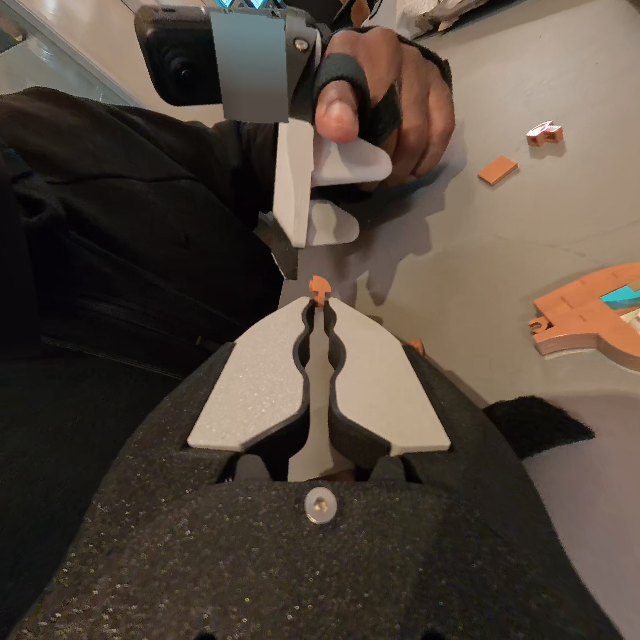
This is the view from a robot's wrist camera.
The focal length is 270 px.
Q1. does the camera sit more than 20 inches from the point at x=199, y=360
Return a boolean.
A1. false

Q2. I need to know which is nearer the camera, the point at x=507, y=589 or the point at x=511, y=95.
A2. the point at x=507, y=589

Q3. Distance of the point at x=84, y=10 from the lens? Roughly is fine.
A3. 75 inches

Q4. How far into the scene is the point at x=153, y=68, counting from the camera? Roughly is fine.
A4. 6 inches

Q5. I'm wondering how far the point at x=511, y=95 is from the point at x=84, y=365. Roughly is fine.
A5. 14 inches

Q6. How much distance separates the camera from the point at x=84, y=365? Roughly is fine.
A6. 7 inches

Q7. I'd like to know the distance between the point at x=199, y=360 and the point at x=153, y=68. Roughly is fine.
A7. 8 inches

